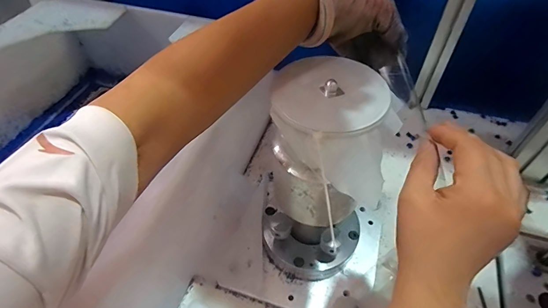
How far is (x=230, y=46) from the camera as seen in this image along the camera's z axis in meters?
0.277

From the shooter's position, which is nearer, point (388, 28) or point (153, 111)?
point (153, 111)

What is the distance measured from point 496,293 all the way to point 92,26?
2.580 ft

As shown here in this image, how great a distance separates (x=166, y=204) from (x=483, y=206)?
290mm

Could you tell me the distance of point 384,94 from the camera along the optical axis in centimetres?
30.7

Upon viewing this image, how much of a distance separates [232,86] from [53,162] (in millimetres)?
150

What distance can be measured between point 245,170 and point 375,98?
35.6 cm

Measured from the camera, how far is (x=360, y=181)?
0.279 meters

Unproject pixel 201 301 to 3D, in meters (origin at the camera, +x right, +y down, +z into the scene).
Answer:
(-0.100, 0.204, 0.470)

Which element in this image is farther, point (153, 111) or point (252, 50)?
point (252, 50)

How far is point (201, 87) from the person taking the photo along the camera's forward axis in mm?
268

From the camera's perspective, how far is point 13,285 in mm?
179

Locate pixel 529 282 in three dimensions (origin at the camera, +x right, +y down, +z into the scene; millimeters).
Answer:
(357, 180, 473)

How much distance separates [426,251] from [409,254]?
0.046 feet

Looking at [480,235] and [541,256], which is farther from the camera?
[541,256]

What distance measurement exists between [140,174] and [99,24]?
19.14 inches

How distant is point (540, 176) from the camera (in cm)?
57.7

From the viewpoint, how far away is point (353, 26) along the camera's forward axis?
0.340 metres

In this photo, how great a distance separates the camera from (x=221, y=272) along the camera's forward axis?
1.610 ft

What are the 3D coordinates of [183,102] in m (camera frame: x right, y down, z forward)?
(-0.070, -0.040, 0.263)

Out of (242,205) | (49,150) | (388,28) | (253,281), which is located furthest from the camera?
(242,205)

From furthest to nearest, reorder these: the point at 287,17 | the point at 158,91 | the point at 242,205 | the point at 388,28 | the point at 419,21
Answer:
1. the point at 419,21
2. the point at 242,205
3. the point at 388,28
4. the point at 287,17
5. the point at 158,91

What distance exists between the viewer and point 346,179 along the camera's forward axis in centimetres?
27.7
